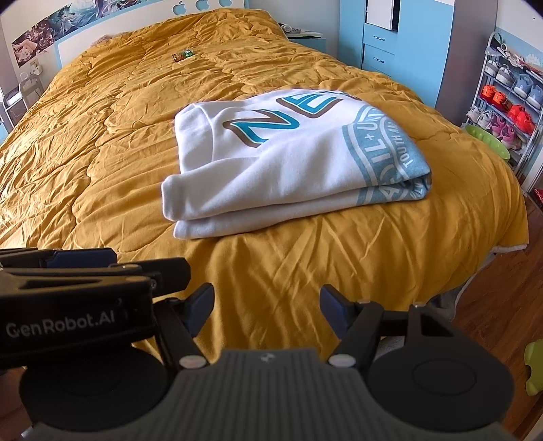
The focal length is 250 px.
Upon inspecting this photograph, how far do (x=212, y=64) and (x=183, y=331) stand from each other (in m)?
0.919

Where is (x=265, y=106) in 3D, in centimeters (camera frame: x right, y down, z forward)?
(-0.6, -16.8, 31.9)

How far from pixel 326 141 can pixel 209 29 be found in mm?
1570

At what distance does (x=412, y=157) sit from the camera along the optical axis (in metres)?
0.198

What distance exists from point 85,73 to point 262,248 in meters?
1.669

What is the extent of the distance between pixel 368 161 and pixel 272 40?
50.69 inches

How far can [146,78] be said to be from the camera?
0.769 meters

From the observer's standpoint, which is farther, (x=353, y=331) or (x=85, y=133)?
(x=85, y=133)

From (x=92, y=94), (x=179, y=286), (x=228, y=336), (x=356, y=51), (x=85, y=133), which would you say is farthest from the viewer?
(x=356, y=51)

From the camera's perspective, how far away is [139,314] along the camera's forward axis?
7.3cm

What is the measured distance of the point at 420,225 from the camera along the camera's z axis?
207 mm

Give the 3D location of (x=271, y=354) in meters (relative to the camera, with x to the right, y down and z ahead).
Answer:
(0.001, 0.032, 0.059)

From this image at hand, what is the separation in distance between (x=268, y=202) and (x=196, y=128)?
156 mm

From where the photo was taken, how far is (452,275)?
21.7 cm

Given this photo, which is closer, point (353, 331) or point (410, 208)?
point (353, 331)

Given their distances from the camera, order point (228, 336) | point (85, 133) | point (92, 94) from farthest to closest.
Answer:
point (92, 94), point (85, 133), point (228, 336)

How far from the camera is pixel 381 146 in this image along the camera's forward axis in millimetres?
201

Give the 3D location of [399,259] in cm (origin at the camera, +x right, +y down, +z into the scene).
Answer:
(11.1, 2.5, 19.6)

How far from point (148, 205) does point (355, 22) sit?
84.86 inches

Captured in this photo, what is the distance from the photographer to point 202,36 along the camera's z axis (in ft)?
3.822

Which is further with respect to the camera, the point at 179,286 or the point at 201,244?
the point at 201,244

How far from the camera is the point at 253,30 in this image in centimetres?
117.4

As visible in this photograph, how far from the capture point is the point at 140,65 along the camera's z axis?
3.301ft
